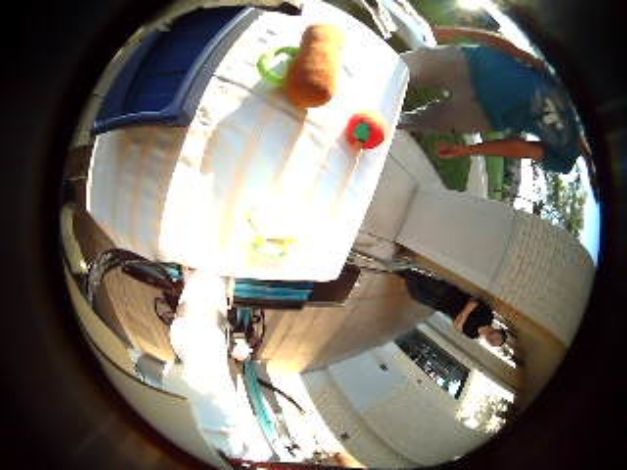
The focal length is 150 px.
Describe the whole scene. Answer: A round fisheye view shows a brightly lit table with a pale covering, a dark blue bin and a few colourful objects on top. One person in a blue-green top stands near the table, and another in dark clothes is further back. Pale brick walls, paving and some greenery surround them.
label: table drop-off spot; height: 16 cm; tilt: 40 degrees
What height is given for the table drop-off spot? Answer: 16 cm
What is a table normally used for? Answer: Holding things at a handy height
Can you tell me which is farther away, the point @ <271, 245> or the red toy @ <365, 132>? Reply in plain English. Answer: Of the pair the point @ <271, 245> and the red toy @ <365, 132>, the one farther out is the red toy.
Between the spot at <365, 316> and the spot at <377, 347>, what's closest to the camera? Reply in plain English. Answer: Of the two, the spot at <365, 316> and the spot at <377, 347>, the one nearest the camera is the spot at <365, 316>.
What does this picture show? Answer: It is a fisheye view of a pale-covered table with a few colourful toy-like objects on it and two people nearby.
